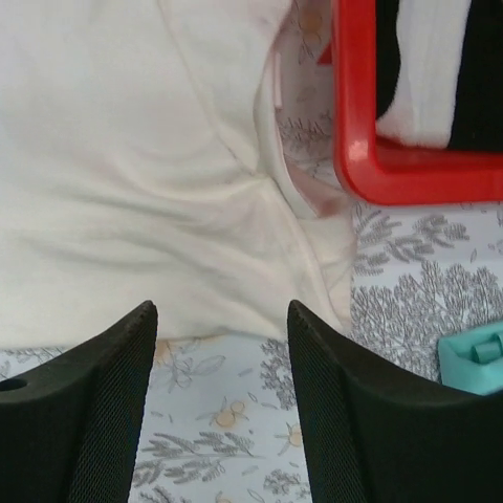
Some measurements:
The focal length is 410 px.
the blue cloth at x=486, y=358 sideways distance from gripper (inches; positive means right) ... 6
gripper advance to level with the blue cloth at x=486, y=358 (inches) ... 1
